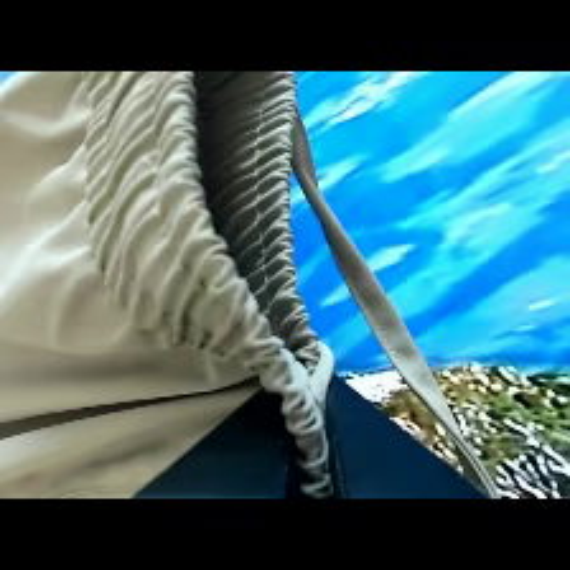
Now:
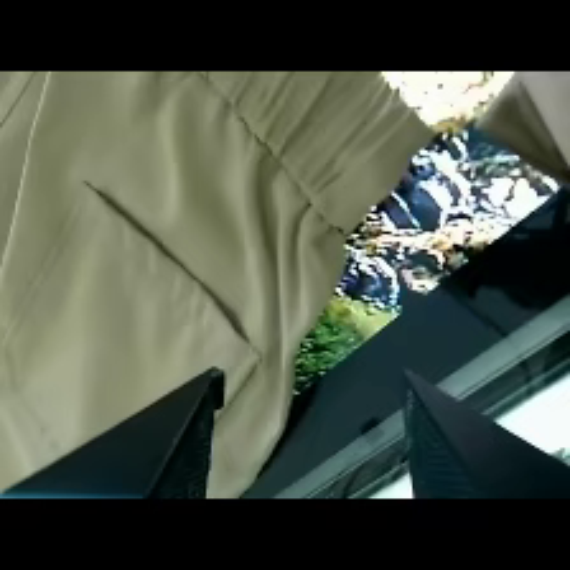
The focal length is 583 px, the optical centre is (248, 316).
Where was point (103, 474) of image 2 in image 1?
on the gripper
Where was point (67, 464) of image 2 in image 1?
on the gripper
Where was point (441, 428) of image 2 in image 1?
on the gripper
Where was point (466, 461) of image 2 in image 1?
on the gripper
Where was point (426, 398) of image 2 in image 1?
on the gripper
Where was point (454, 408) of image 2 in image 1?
on the gripper
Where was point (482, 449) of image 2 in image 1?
on the gripper
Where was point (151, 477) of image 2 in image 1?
on the gripper
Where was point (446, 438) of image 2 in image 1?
on the gripper
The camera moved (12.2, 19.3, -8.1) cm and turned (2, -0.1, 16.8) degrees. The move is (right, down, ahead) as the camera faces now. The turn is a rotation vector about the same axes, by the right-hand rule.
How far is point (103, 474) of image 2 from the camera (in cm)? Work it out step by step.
In image 1: it moves with the camera, so can't triangulate
Depth by eye ≈ 10.5 cm
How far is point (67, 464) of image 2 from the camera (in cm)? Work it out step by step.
In image 1: it moves with the camera, so can't triangulate
Depth by eye ≈ 10.9 cm
